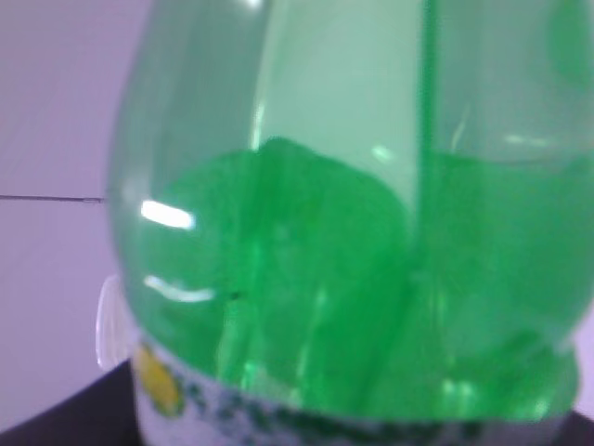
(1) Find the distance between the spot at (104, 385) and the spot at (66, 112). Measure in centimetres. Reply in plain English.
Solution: A straight line from the spot at (104, 385) to the spot at (66, 112) would be 33.9 cm long.
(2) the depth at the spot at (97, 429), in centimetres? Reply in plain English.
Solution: Seen from the camera, the spot at (97, 429) lies at a depth of 6.4 cm.
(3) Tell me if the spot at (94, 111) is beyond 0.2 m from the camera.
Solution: yes
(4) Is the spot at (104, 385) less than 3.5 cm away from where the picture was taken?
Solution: no
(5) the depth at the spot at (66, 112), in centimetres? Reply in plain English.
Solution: The spot at (66, 112) is at a depth of 36.2 cm.
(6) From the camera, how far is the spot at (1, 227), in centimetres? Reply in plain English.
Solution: From where the picture was taken, the spot at (1, 227) is about 37.3 cm away.
